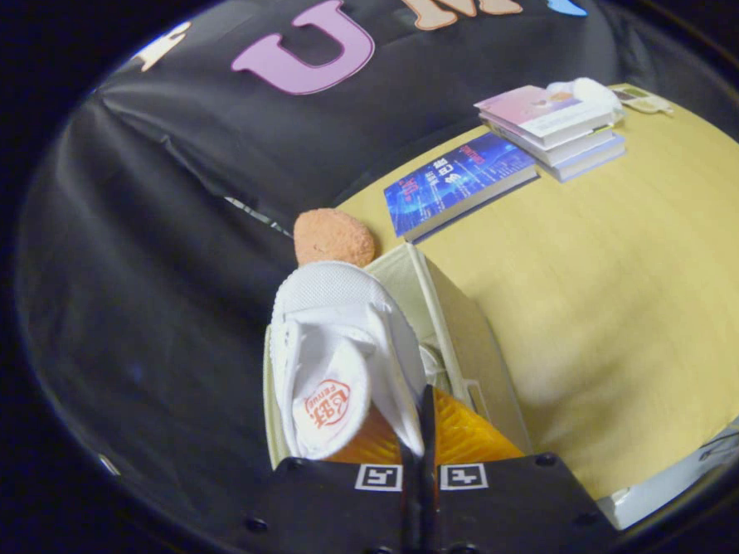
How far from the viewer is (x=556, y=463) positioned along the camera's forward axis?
5.0 centimetres

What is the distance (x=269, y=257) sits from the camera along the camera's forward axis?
29.75 inches

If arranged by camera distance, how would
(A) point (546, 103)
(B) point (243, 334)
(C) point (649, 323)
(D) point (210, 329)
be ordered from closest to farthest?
(C) point (649, 323), (A) point (546, 103), (D) point (210, 329), (B) point (243, 334)

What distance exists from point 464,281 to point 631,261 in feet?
0.737

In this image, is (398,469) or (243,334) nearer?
(398,469)

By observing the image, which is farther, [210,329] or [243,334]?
[243,334]

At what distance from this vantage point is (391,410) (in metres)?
0.102

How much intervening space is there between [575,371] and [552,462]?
0.208m

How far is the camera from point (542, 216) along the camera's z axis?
1.040 feet

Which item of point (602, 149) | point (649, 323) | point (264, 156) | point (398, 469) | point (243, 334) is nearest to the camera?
point (398, 469)

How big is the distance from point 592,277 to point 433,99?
25.19 inches

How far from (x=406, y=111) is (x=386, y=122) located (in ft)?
0.208

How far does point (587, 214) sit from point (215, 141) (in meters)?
0.855

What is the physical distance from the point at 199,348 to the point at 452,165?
631mm

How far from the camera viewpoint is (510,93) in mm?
393

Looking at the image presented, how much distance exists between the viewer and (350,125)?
617 millimetres

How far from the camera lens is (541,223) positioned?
31.2cm

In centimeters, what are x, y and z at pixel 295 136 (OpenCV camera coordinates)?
(-21.4, -42.5, 61.8)

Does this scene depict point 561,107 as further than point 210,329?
No

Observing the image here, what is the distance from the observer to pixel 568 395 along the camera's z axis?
0.616 ft

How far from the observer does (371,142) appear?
0.666 m

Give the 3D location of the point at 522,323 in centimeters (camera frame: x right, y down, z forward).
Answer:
(16.7, 5.9, 26.2)

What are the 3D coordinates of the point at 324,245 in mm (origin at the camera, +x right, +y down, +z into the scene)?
(-77, -62, 456)
